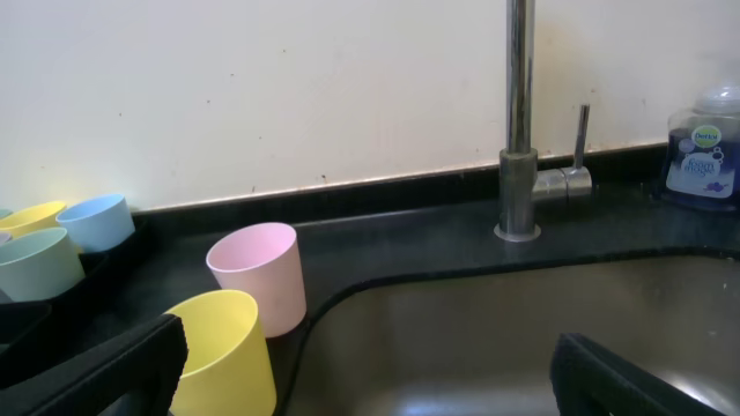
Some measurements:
Query: If the yellow cup @ 227,385 had been mistakenly moved to exactly where the faucet @ 527,186 is, which way would it need to go back in the image, left or right?
Result: Left
Query: Leaving out the nearer of the yellow cup @ 227,385 and the faucet @ 527,186 to the camera, is the faucet @ 527,186 the one left?
Result: Yes
Query: If this image were rotated 180 degrees, on which side of the faucet @ 527,186 would the pink cup @ 256,277 be, right or left?
Result: Right
Query: Pulled directly away from the camera, would the yellow cup @ 227,385 lead the way ahead of the faucet @ 527,186?
Result: No
Query: For the shortest reach from an image edge to the pink cup @ 256,277, should the arm enter from the left or right edge?
Result: Left
